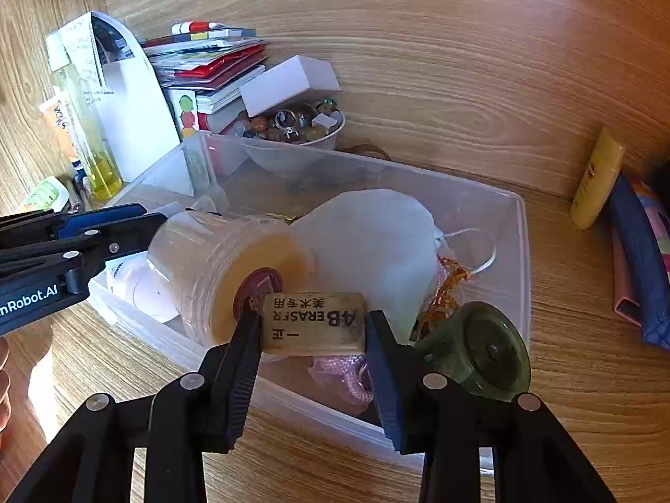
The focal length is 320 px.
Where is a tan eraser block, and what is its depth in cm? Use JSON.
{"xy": [312, 323], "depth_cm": 11.8}
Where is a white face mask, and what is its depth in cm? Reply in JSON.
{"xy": [378, 244], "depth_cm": 14.5}
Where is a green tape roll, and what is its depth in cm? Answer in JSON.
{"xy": [482, 351], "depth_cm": 8.8}
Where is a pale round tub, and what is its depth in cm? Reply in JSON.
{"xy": [231, 275], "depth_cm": 12.2}
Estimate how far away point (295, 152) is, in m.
0.226
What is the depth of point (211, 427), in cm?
6.4
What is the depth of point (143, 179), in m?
0.212
